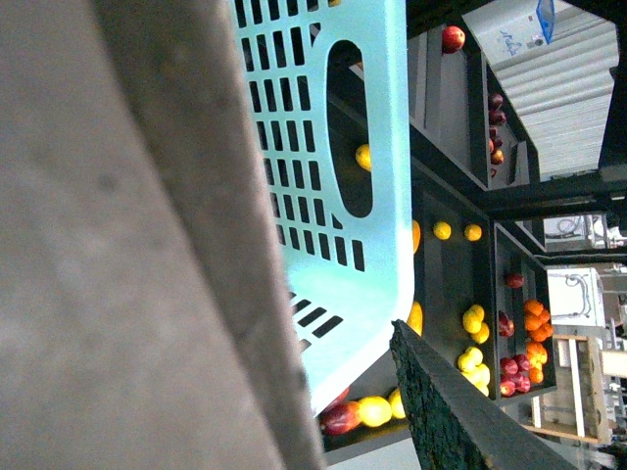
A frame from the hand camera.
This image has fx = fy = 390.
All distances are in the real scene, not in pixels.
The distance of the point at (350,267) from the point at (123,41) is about 22.1 cm.
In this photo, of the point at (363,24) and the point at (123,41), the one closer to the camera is the point at (123,41).
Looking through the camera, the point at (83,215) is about 6.2 cm away.
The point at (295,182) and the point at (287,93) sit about 6.0 cm from each other.
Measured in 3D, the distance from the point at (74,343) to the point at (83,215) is 2.0 cm.
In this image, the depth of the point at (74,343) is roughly 5.8 cm.
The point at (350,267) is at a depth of 27.7 cm.
